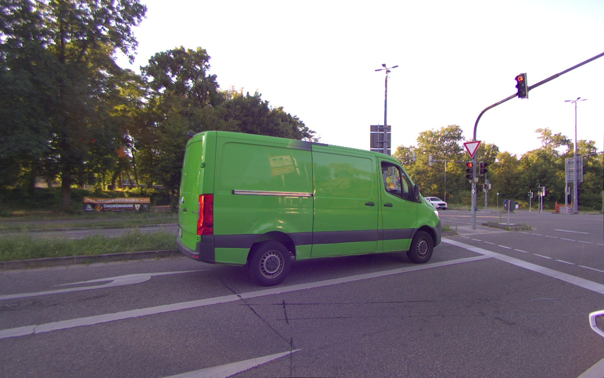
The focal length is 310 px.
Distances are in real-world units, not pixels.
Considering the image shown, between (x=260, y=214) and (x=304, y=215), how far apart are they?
811 millimetres

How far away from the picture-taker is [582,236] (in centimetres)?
1150

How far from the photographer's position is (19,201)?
27391 millimetres

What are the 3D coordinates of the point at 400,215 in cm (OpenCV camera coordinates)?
(202, 49, 648)

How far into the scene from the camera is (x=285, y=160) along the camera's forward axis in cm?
514

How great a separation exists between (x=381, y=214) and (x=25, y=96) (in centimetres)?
1906

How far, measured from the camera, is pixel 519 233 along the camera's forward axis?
1195cm

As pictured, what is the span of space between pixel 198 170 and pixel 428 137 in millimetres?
78729

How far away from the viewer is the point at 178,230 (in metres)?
5.36

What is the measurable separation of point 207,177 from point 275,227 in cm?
129

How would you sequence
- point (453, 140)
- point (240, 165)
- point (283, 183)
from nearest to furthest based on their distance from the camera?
point (240, 165), point (283, 183), point (453, 140)

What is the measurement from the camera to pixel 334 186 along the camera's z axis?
561 centimetres

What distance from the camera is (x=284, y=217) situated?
503 cm

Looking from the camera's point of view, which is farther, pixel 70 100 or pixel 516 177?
pixel 516 177

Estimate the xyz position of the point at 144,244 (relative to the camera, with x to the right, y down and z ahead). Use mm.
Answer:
(-3569, 1151, 6914)

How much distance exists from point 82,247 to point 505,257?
9.38 m

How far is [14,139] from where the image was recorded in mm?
15456

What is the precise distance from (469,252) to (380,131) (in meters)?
26.1

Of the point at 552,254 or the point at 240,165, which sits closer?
the point at 240,165

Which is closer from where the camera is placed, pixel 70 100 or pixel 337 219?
pixel 337 219

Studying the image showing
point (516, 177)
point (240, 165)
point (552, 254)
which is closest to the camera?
point (240, 165)

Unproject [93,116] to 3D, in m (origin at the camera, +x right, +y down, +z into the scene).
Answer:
(-13.98, -4.76, 20.58)

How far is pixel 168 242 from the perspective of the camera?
7059mm
